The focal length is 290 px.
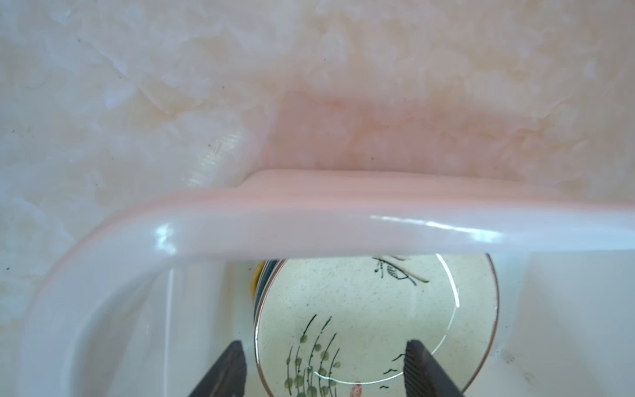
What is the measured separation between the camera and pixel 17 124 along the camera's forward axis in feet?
0.704

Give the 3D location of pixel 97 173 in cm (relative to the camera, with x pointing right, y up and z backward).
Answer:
(-16.6, 1.8, -22.9)

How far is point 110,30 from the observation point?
0.676 ft

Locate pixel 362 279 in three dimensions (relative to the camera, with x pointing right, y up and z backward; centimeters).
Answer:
(2.9, -5.0, -19.4)

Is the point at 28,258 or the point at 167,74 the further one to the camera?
the point at 28,258

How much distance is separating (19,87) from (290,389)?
26.8 centimetres

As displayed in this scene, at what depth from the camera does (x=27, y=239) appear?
9.28 inches

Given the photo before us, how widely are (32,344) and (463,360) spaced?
251 mm

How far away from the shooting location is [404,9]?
223mm

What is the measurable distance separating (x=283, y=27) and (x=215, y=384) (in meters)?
0.216

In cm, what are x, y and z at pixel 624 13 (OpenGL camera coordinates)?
(27.0, 15.2, -24.4)

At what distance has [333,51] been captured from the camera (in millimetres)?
225

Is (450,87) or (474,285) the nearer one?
(474,285)

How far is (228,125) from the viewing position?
0.756 feet

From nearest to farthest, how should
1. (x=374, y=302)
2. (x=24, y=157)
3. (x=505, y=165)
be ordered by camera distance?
(x=374, y=302), (x=24, y=157), (x=505, y=165)

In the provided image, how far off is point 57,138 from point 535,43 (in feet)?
1.266

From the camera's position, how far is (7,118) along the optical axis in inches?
8.39

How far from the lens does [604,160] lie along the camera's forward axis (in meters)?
0.278

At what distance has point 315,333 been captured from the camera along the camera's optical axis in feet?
0.645

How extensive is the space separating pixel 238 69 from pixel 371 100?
10.7cm

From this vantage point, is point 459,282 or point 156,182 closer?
point 459,282

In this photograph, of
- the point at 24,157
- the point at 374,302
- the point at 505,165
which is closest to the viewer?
the point at 374,302

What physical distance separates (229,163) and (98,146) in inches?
3.71
